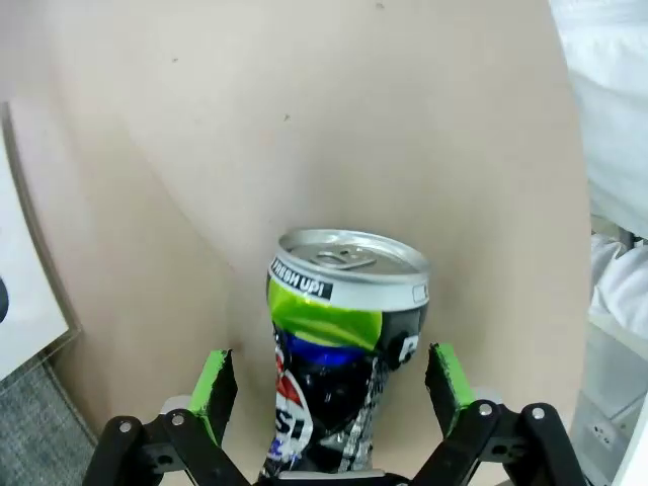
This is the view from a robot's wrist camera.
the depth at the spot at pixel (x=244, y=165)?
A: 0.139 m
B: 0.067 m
A
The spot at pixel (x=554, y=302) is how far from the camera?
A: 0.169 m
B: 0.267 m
A
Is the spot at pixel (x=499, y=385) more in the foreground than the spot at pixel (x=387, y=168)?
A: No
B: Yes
A
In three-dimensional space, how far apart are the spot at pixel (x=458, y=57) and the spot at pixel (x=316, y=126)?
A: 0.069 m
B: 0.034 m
A
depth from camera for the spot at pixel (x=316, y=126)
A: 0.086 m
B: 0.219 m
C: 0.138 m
C
